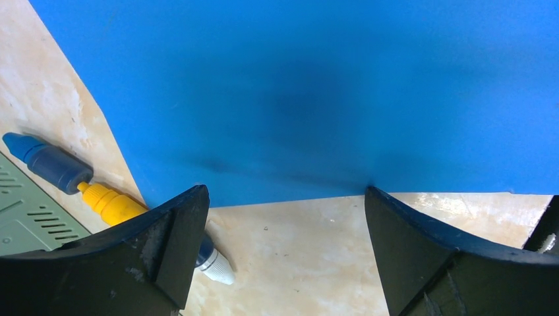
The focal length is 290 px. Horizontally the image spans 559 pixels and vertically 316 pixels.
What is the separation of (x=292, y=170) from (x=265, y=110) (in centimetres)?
3.6

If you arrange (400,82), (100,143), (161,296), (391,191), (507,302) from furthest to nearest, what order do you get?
(100,143) → (391,191) → (400,82) → (161,296) → (507,302)

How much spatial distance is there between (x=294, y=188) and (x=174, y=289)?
8.0 centimetres

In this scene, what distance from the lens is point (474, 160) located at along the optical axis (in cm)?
13.0

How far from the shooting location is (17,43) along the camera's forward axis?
17.1 centimetres

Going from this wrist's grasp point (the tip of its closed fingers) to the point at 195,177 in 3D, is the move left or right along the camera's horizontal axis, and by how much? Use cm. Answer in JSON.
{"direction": "left", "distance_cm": 5.5}

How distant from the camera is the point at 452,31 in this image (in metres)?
0.112

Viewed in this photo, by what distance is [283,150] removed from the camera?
15.4 cm

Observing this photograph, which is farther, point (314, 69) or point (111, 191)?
point (111, 191)

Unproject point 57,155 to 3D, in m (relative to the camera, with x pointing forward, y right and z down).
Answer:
(0.187, -0.151, -0.002)

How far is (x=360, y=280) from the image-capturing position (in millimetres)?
176

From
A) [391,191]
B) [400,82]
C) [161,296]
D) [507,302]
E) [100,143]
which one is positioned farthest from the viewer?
[100,143]

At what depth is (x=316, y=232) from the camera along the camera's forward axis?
6.68 inches

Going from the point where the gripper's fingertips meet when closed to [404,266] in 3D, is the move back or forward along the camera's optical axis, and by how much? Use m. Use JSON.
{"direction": "back", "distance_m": 0.051}

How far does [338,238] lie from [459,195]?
0.068 m

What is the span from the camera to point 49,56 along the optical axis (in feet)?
0.554

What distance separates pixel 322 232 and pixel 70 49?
0.593 ft

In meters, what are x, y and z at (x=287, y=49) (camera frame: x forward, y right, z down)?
(0.132, 0.002, -0.050)

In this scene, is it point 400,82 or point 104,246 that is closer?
point 104,246

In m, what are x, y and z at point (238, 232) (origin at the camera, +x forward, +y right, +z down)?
(0.185, -0.030, 0.048)

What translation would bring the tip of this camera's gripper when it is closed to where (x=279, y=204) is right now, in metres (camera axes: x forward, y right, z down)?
(0.019, -0.003, 0.008)

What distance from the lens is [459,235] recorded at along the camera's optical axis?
0.276ft

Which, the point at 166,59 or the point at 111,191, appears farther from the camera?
the point at 111,191

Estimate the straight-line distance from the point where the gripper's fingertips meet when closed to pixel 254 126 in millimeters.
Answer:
40

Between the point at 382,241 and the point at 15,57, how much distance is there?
0.237 meters

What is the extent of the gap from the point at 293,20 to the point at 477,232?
0.139m

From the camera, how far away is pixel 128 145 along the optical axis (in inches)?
7.07
